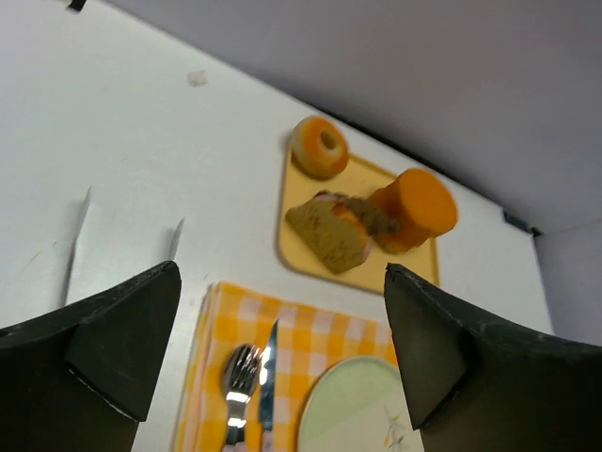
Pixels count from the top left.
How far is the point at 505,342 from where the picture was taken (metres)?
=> Roughly 0.068 m.
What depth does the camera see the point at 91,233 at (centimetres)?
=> It's roughly 37.1 cm from the lens.
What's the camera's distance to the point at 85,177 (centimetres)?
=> Approximately 38.6 cm.
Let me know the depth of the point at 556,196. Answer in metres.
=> It's roughly 0.783 m from the lens.
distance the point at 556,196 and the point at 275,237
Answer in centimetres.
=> They're about 66.3 cm apart.
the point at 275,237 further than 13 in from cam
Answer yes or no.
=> yes
